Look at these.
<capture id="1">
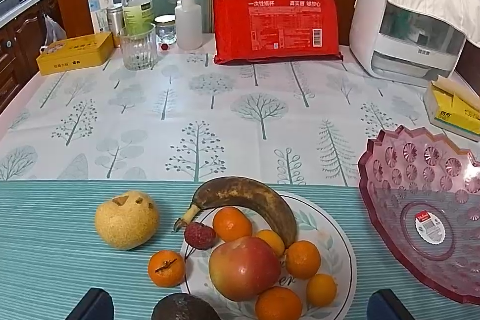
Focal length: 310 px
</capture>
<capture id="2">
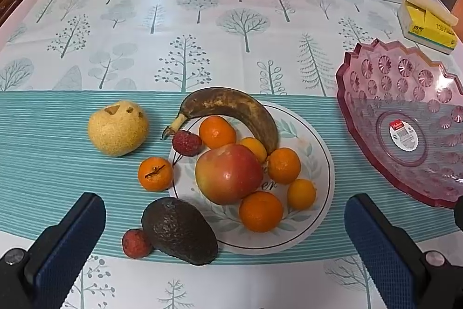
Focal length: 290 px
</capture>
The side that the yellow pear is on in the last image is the left.
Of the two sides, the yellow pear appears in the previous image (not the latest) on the left.
